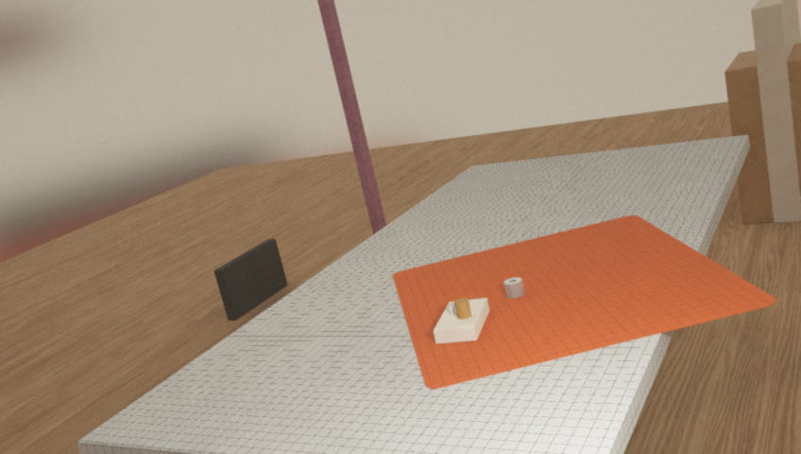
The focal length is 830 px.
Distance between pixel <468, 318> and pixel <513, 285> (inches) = 4.3
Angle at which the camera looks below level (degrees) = 15
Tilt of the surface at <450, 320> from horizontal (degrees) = 0
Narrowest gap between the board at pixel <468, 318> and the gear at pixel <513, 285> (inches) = 1.6
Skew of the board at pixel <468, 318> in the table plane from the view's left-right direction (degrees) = 74
